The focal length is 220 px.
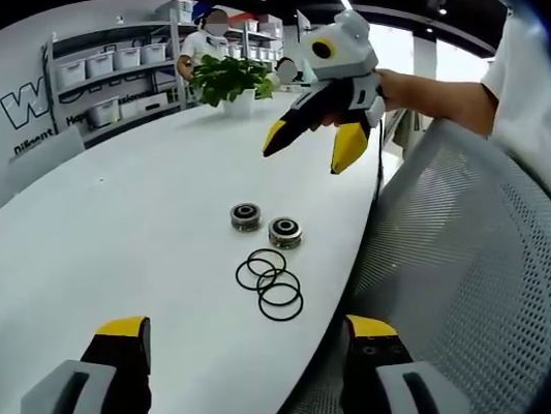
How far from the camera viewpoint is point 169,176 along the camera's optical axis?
0.426 meters

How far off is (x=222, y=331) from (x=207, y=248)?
11.2 cm

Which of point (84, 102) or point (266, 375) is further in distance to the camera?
point (84, 102)

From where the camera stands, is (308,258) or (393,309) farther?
(308,258)

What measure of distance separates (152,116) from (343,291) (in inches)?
113.48

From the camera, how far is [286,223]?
0.271 m

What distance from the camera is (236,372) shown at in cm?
14.0

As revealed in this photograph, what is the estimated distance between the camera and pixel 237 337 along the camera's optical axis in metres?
0.167

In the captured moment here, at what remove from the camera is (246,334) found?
170 millimetres

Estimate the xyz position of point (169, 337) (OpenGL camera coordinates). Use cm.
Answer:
(-9.7, -12.1, -15.8)

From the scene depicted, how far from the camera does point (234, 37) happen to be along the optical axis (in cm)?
288.7

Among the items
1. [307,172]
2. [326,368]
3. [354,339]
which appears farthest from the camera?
[307,172]

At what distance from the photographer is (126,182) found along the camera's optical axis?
0.413 metres

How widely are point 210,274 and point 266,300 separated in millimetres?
70

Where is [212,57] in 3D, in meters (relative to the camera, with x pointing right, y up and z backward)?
(-0.254, 0.658, -0.763)

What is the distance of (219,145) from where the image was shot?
0.578 meters

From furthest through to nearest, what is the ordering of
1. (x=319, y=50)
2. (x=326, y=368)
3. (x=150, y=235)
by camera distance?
(x=150, y=235) → (x=319, y=50) → (x=326, y=368)

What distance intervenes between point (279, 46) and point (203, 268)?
200.65 inches

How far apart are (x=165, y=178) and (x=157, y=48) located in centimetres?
228.6

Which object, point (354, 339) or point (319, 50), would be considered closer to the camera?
point (354, 339)

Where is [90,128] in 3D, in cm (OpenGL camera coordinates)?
(-201.1, 92.6, -166.3)

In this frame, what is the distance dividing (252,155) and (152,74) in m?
2.739

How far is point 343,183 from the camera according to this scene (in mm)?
401
